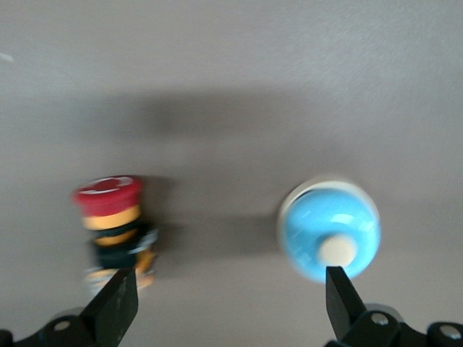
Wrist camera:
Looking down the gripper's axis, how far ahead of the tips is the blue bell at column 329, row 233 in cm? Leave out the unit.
2
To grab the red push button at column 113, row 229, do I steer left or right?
left
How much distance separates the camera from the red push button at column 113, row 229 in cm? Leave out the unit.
20
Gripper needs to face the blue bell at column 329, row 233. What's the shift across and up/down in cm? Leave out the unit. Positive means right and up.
(6, 1)
